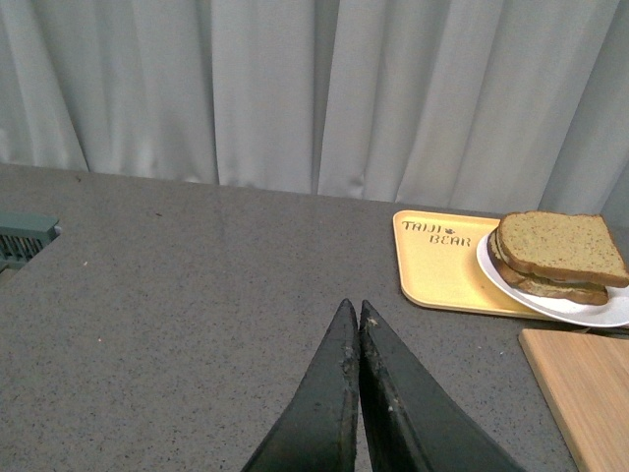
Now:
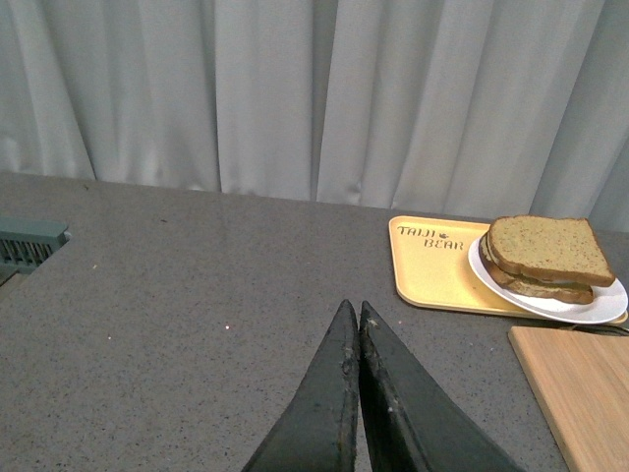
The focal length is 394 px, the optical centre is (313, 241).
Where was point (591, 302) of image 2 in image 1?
[605, 303]
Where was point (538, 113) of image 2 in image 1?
[551, 103]
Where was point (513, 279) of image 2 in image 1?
[524, 279]
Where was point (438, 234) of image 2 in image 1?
[444, 230]
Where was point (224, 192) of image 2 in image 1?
[222, 184]
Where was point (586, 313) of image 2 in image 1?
[600, 315]
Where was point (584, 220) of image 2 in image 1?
[599, 217]
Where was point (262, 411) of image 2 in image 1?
[260, 420]
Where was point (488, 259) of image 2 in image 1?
[498, 257]
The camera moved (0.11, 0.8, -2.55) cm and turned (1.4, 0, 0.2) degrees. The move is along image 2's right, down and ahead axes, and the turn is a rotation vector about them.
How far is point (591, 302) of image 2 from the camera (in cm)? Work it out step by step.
Match in image 1: (605, 303)
Lens distortion: small
With the camera's turn undone = (605, 303) rotated by (-1.4, 0, -0.2) degrees = (606, 312)
Parallax in x = 606 - 591 = 15 px
Pixels from centre = 606 - 313 = 293 px
Depth = (focal length * move right - pixels from centre * move ahead) / parallax = (394 * 0.11 - 293 * (-2.55)) / 15 = (43.34 - (-747.15)) / 15 = 790.49 / 15 = 52.7 cm
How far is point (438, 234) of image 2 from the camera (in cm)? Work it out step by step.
Match in image 1: (444, 230)
Lens distortion: small
With the camera's turn undone = (444, 230) rotated by (-1.4, 0, -0.2) degrees = (444, 239)
Parallax in x = 444 - 438 = 6 px, too small to triangulate
Estimated depth: about 68.1 cm
